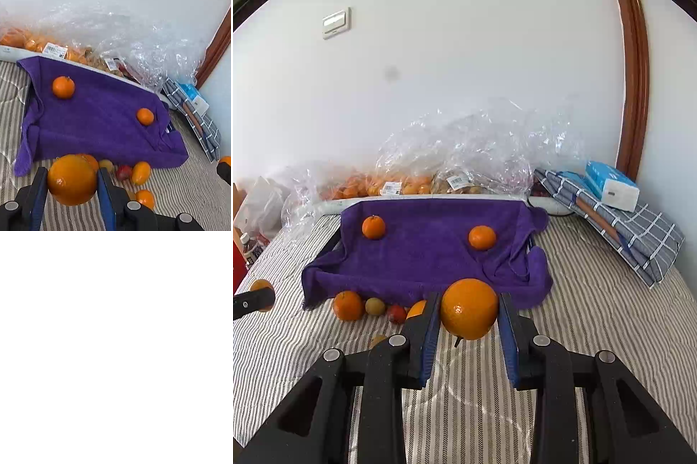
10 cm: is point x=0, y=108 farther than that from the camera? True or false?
True.
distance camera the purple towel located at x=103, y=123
About 33 cm.
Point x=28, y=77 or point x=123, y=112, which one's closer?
Point x=28, y=77.
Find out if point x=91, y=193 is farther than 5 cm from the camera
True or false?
True.
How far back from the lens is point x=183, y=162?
About 36 cm.
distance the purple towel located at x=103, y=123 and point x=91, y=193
About 23 cm.
